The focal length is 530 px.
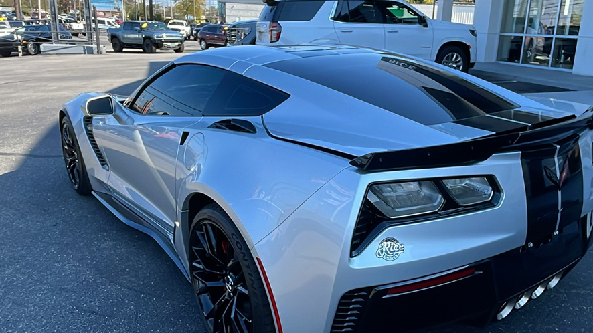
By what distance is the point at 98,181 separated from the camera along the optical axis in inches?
162

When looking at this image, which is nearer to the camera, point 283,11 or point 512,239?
point 512,239

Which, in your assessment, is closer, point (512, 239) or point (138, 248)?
point (512, 239)

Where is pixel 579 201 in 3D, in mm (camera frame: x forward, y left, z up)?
(2174, -1229, -153)

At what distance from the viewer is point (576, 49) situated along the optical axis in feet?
45.2

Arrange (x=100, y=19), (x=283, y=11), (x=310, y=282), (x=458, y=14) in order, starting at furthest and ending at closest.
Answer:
(x=100, y=19)
(x=458, y=14)
(x=283, y=11)
(x=310, y=282)

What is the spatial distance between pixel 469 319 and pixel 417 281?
1.25ft

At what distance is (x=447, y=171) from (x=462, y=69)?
10902mm

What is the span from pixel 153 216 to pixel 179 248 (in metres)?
0.44

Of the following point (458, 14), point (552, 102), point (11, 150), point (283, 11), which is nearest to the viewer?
point (552, 102)

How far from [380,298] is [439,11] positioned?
2302cm

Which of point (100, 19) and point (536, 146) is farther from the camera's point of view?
point (100, 19)

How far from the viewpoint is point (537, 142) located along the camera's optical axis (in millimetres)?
1975

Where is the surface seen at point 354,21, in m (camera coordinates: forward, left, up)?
(10.75, -1.21, 2.96)

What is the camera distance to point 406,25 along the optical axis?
10.9 m

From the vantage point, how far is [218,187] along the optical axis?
7.59ft

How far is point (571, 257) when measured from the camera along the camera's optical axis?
2.24m

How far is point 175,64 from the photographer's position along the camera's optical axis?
3632mm

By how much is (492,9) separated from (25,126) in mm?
14351

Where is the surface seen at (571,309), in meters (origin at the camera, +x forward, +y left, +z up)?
(2.71, -1.49, -0.78)

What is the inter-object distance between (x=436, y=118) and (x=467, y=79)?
103 cm

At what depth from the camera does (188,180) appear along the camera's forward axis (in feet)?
8.59

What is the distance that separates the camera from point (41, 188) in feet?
16.7
